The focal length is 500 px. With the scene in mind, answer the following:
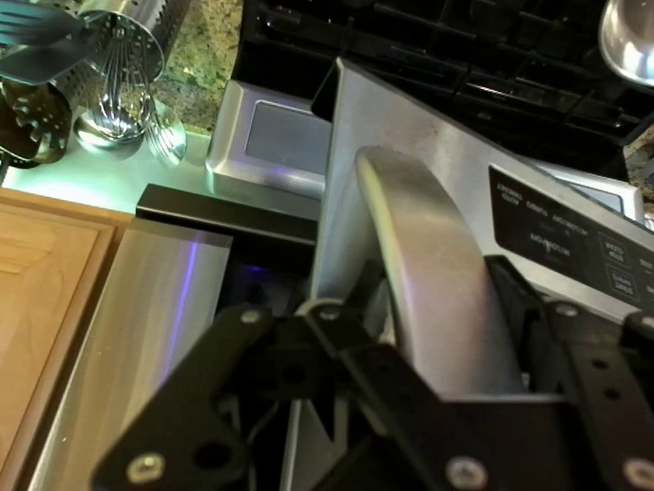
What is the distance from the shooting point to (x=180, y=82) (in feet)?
3.16

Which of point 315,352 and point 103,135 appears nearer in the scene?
point 315,352

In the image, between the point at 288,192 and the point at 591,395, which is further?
the point at 288,192

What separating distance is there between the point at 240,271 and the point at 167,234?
6.0 cm

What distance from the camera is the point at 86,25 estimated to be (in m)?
0.68

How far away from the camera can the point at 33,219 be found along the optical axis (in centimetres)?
43.1

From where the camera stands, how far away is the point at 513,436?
8.6cm

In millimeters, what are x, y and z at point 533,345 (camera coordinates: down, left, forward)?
(27, -56, 133)

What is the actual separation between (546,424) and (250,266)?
323mm

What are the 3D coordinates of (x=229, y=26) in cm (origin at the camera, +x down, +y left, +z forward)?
(-36.9, 16.3, 84.8)

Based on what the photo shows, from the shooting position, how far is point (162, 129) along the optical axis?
72.6 cm

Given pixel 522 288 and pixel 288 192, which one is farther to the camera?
pixel 288 192

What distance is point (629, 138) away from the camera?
0.94 m

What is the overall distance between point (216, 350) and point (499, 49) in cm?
84.0

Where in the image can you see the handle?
(425,235)

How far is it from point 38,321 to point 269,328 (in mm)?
341

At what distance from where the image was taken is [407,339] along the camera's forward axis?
0.14 m

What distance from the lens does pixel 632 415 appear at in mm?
81
